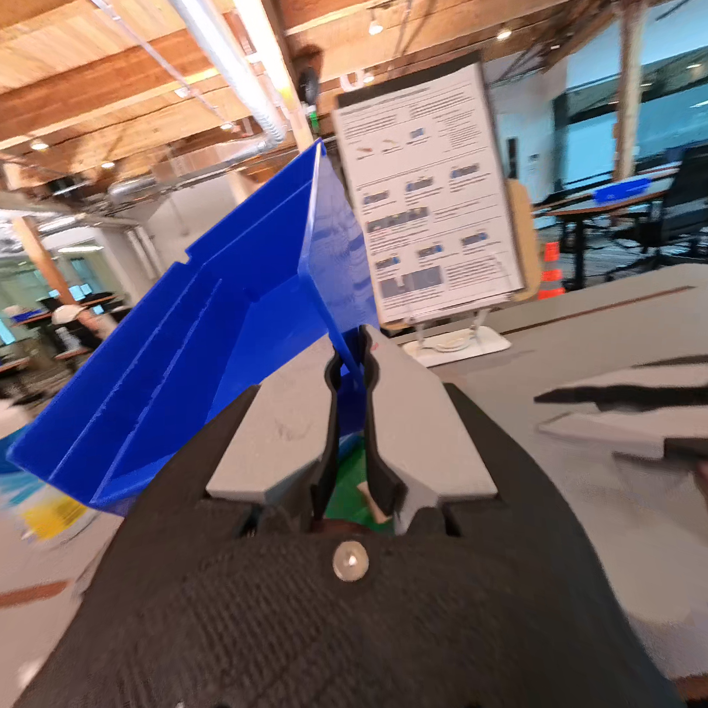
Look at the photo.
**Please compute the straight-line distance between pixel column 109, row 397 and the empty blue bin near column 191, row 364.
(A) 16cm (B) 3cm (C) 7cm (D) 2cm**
C

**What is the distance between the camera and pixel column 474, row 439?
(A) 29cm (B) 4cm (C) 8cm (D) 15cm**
C

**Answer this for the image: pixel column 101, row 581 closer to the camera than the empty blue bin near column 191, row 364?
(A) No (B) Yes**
B

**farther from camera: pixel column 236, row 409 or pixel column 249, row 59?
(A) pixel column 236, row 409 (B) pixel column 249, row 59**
B

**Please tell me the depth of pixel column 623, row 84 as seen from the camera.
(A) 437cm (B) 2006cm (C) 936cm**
A

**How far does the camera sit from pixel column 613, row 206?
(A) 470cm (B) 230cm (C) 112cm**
B

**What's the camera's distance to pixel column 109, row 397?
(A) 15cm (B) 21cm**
B

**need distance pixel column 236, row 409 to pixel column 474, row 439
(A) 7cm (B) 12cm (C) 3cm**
A

